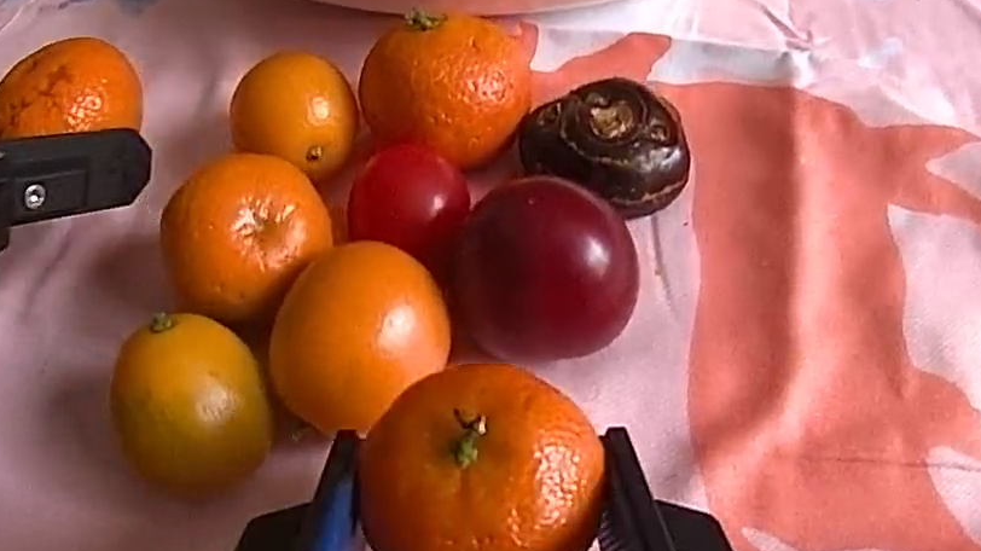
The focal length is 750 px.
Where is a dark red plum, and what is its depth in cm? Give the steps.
Pixel: (549, 270)
Endpoints: (445, 284), (636, 253)
Apparent span = √((636 − 445)² + (284 − 253)²) = 193 px
True span ≈ 4.0 cm
Depth = focal length × true span / apparent span = 750 × 4.0 / 193 = 15.5 cm
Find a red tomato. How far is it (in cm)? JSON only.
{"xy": [410, 203], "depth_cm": 16.5}
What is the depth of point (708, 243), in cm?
17.8
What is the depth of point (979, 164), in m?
0.174
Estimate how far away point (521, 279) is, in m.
0.145
